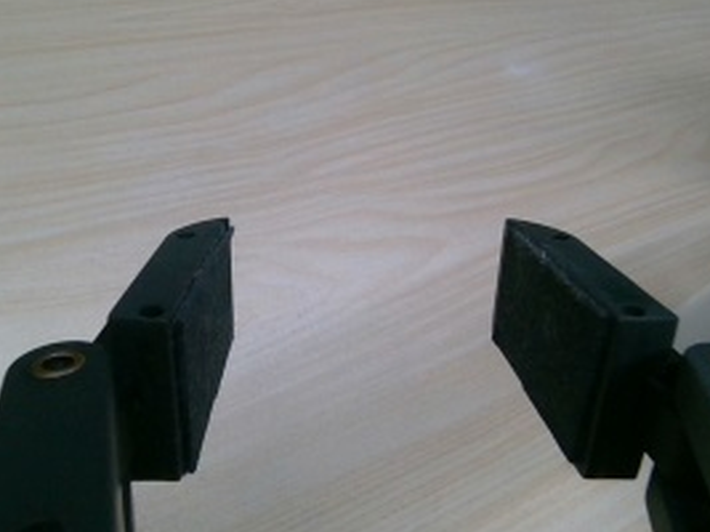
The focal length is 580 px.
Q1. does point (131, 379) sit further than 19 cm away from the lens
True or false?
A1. False

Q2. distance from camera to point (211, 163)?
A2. 25.9 cm

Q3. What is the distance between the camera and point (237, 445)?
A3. 19.2 cm

